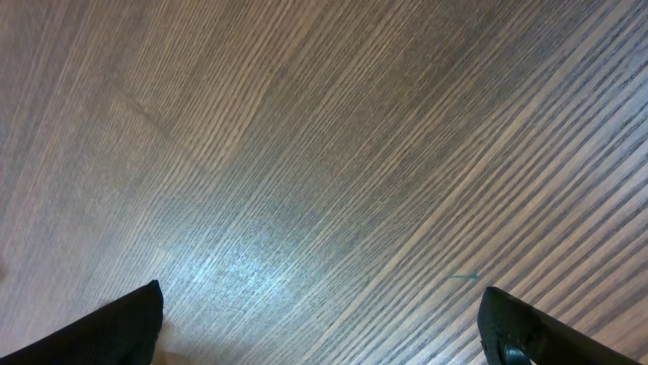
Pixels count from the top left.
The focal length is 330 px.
Prompt: Tell me the distance from the viewpoint to the surface at (x=524, y=346). [centimetres] Round it. Answer in JSON.
Response: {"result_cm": 7}

Prompt: In terms of depth, which comes first from the camera: the surface at (x=288, y=267) or the surface at (x=461, y=53)? Answer in JSON.
Response: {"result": "surface at (x=461, y=53)"}

Prompt: Please estimate how far the surface at (x=381, y=264) lies from the surface at (x=524, y=346). [centimetres] Round it. Answer in JSON.
Response: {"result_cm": 13}

Prompt: Can you tell how far the surface at (x=42, y=186) is from the camera? [centimetres] Round it. Answer in JSON.
Response: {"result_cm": 26}

Prompt: What's the distance to the surface at (x=87, y=218) from the camera position? [centimetres] Round it. Answer in JSON.
Response: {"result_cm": 26}

Prompt: Which one is closer up, the surface at (x=148, y=276) or the surface at (x=381, y=264)? Answer in JSON.
Response: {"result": "surface at (x=381, y=264)"}

Prompt: If I drew a straight line from the surface at (x=288, y=267) to the surface at (x=148, y=276), how long would it be? [centimetres] Round it. Answer in JSON.
Response: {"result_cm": 12}

Prompt: Compute the norm of the vector from the surface at (x=461, y=53) to the surface at (x=87, y=218). [centimetres] Round it. Answer in JSON.
Response: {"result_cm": 29}

